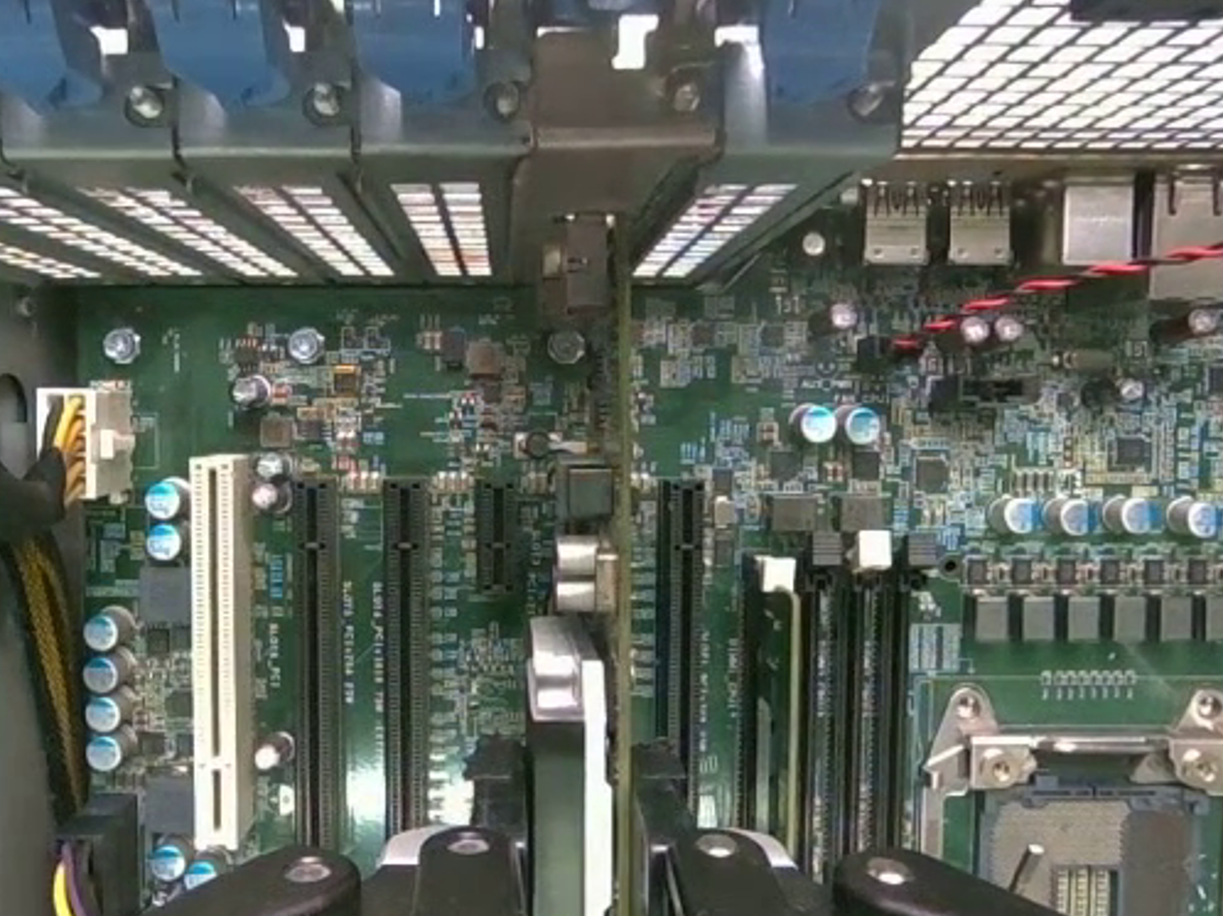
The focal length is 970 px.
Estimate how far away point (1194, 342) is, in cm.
21.9
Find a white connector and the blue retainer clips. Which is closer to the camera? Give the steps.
White connector: pixel (217, 649), depth ≈ 21.0 cm
Blue retainer clips: pixel (408, 13), depth ≈ 9.6 cm
Comparison: 9.6 < 21.0
Closer: blue retainer clips
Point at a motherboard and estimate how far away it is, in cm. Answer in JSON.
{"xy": [472, 406], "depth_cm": 22.0}
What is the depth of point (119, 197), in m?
0.131
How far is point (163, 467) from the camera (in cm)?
21.9
